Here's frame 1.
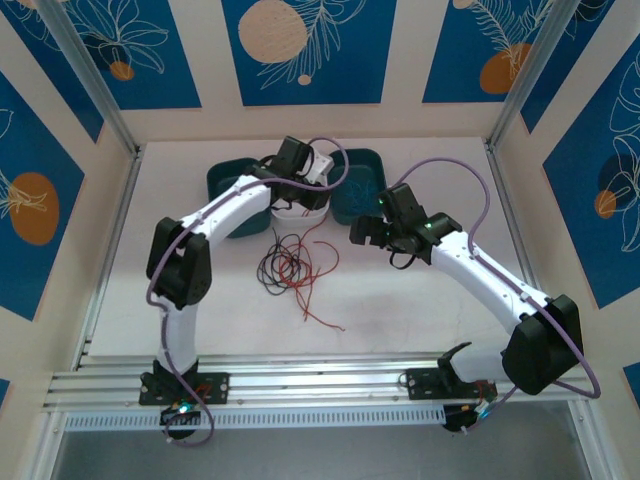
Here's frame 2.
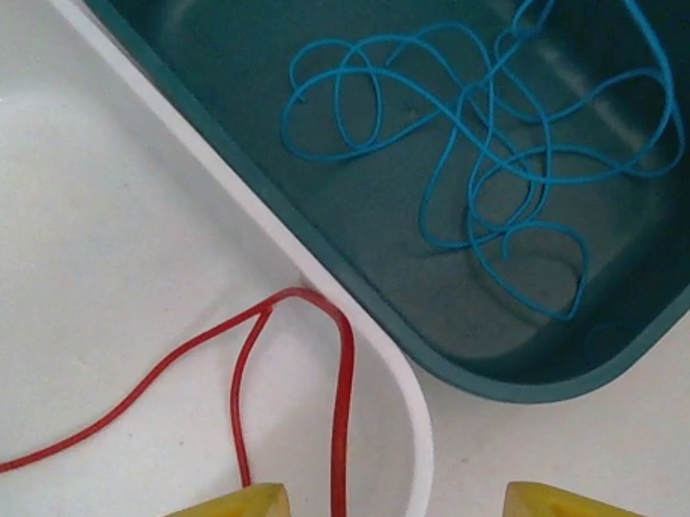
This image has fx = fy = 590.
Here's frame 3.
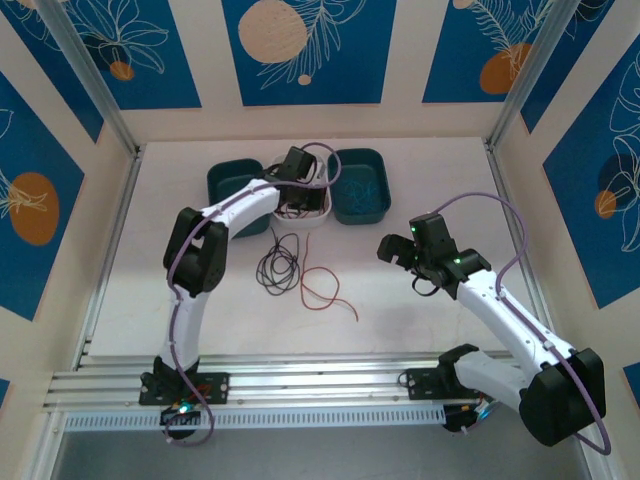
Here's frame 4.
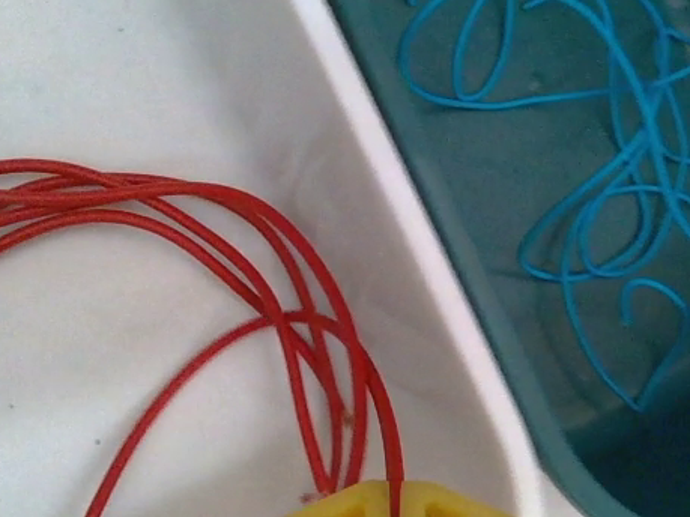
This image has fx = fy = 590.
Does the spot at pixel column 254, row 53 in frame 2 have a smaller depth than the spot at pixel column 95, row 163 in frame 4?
no
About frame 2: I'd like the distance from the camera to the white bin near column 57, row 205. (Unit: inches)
roughly 10in
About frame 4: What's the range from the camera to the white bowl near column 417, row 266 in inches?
roughly 4in
